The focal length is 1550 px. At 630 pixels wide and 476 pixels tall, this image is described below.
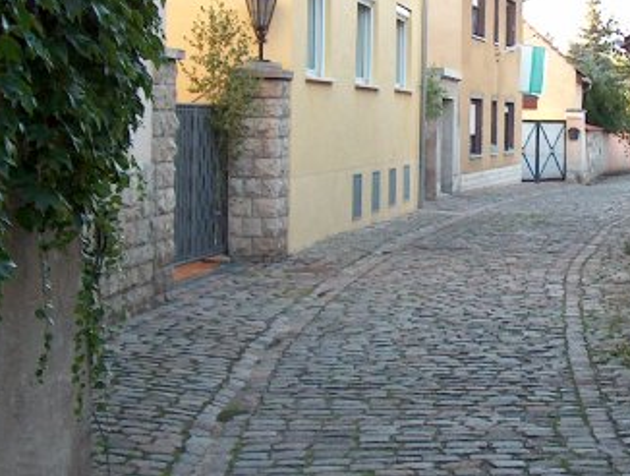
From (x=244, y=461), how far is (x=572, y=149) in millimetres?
46719

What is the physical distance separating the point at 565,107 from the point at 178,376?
48.6 metres

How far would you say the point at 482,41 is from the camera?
142ft

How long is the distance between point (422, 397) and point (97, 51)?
6.14 m

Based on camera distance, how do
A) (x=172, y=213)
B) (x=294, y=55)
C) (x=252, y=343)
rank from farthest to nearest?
(x=294, y=55) > (x=172, y=213) > (x=252, y=343)

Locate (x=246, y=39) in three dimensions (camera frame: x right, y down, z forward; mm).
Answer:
(-865, -2520, 19838)

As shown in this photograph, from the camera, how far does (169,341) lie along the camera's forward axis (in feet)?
42.3

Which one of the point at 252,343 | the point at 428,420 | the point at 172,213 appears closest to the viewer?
the point at 428,420

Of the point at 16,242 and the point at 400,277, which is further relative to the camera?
the point at 400,277

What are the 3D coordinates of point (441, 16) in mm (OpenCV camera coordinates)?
(3220, -5645, 39328)

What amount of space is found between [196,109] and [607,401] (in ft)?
29.5

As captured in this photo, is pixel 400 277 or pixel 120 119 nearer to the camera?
pixel 120 119

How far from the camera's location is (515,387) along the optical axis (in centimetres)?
1113

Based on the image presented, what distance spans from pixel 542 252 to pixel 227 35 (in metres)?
5.47

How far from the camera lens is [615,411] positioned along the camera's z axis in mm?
10209

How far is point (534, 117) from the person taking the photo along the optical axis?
57.6 m

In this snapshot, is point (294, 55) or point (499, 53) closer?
point (294, 55)

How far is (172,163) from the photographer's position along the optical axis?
15454 mm

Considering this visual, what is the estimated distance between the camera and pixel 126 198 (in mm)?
13714

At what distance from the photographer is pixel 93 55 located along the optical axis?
16.5 ft

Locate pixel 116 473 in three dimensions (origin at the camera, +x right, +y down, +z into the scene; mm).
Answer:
(-1049, 1252, 8470)

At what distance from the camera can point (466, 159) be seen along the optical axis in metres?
41.2

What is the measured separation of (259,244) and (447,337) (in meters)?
6.44
